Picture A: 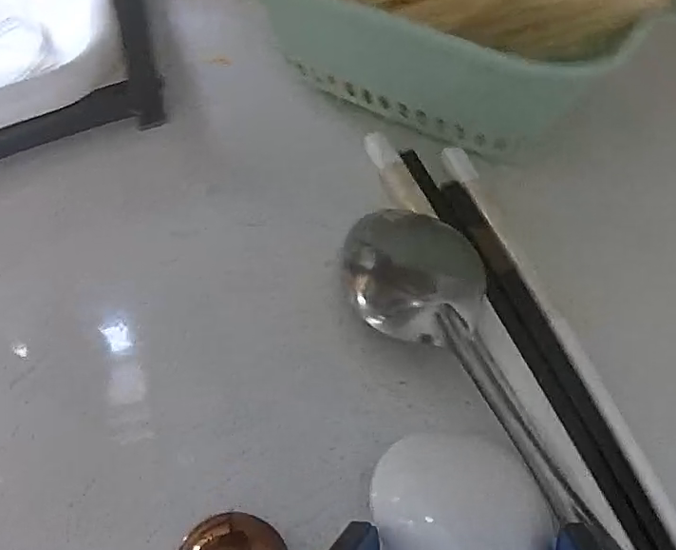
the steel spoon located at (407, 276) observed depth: 21.1cm
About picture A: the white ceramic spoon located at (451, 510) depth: 14.7cm
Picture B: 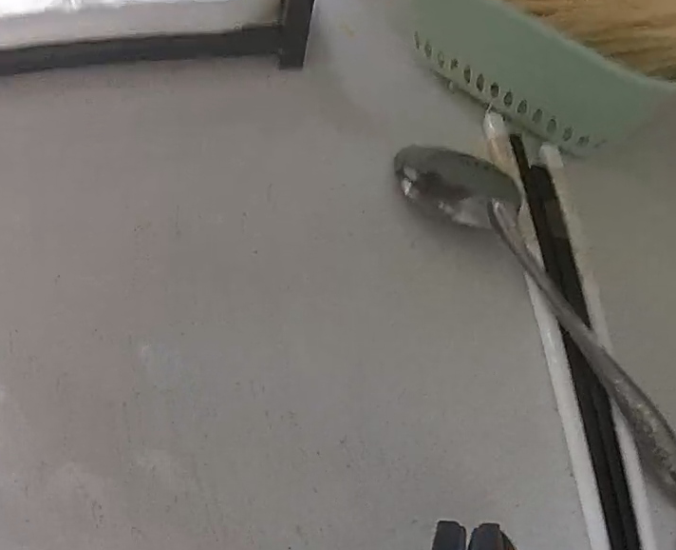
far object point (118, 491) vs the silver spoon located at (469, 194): the silver spoon located at (469, 194)
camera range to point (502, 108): 29.0cm
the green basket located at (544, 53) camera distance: 24.5cm
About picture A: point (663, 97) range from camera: 27.5cm
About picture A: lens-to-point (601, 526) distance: 17.1cm
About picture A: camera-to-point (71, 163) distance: 24.9cm
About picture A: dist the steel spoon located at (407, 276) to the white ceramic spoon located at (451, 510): 8.1cm
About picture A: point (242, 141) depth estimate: 25.3cm
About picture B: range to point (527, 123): 28.6cm
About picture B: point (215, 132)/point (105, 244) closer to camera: point (105, 244)
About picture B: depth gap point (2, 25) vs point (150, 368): 6.1cm
